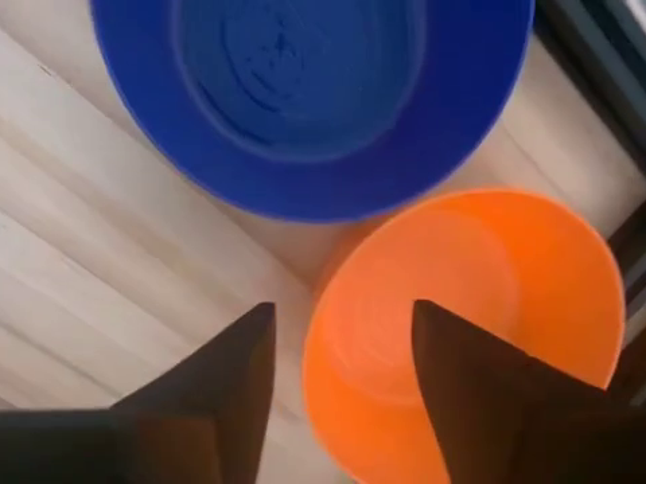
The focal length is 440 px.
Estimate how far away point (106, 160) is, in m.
0.16
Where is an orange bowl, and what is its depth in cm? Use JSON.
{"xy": [490, 253], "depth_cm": 19.7}
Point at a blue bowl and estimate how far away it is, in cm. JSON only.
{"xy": [316, 102], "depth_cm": 16.5}
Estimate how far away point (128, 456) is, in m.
0.04
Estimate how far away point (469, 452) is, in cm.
7.7
